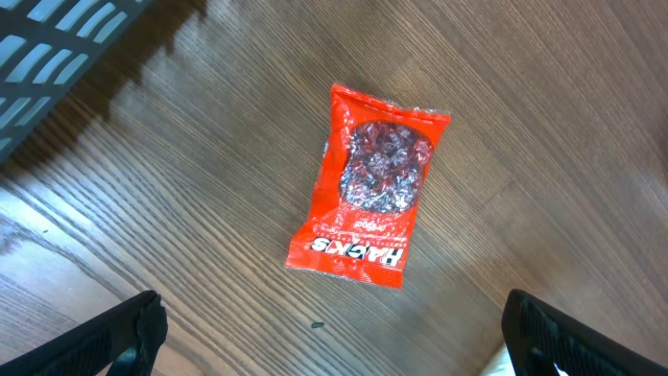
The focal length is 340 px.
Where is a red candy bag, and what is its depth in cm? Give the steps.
Position in the image: (349, 244)
Edges: (345, 277), (391, 103)
Span in the image = √((391 − 345)² + (277 − 103)²) = 180 px
Physical span ≈ 16.0 cm
Depth = focal length × physical span / span in the image = 340 × 16.0 / 180 = 30.2 cm
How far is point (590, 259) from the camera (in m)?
0.381
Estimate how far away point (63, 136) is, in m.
0.263
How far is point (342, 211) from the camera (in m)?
0.284
